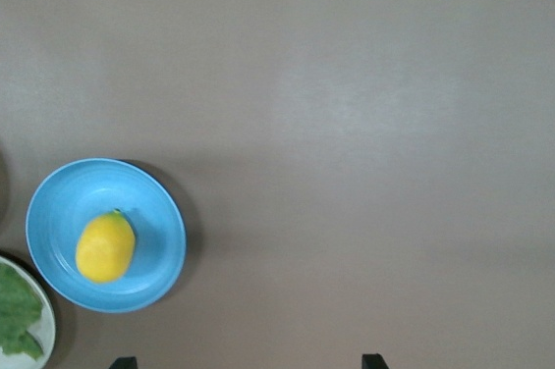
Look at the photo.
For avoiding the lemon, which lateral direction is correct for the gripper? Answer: Right.
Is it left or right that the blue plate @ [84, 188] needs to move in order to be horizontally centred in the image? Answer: Right.
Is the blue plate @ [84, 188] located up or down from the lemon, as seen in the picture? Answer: Up.
